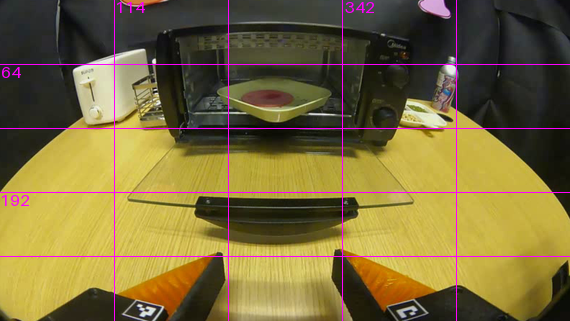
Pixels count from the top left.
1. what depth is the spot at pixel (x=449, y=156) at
About 14.3 inches.
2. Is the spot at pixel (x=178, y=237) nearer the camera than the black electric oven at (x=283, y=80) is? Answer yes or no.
Yes
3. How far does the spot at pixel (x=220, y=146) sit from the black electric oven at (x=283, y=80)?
Just about 7.3 inches.
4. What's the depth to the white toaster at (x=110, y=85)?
Estimated at 14.3 inches.
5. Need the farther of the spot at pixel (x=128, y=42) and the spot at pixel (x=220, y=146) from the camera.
I think the spot at pixel (x=128, y=42).
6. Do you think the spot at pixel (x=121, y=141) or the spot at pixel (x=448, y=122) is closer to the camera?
The spot at pixel (x=121, y=141) is nearer the lens.
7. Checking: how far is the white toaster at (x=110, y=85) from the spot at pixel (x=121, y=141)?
About 6.0 inches, straight-line.
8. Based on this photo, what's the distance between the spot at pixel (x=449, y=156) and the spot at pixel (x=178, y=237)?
Around 18.4 inches, point to point.
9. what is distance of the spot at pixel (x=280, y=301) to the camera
The depth is 6.3 inches.
